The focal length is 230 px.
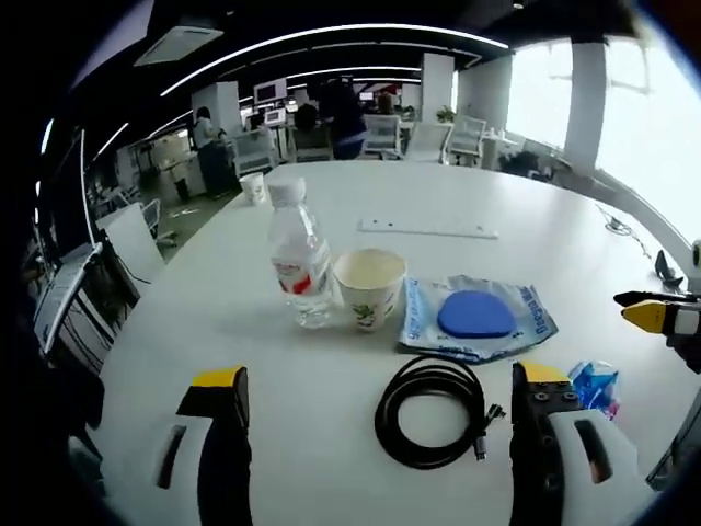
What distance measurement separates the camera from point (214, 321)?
27.6 centimetres

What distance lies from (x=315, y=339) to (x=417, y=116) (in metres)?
5.662

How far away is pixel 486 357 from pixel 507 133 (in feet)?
13.968

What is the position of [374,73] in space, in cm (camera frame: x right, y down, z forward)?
(4.2, -447.6, 388.2)

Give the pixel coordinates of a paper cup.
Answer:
[369,287]

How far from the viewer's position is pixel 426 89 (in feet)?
13.113

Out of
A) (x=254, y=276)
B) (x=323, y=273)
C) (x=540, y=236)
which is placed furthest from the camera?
(x=540, y=236)

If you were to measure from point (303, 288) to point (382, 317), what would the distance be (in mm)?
92

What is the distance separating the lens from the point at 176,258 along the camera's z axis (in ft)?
1.317

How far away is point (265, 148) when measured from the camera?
7.289 feet

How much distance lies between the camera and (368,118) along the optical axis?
2498 millimetres

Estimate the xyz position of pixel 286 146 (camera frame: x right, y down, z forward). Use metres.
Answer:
(-1.343, -1.938, 3.078)

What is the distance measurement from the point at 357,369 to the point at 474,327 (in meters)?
0.150

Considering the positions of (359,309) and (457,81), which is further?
(457,81)

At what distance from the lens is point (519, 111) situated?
2605 millimetres

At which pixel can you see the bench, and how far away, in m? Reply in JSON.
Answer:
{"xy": [515, 208], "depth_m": 0.575}

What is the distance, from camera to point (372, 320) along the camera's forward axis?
0.254 metres

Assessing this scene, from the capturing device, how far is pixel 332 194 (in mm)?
612

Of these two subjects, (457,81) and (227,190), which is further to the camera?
(457,81)
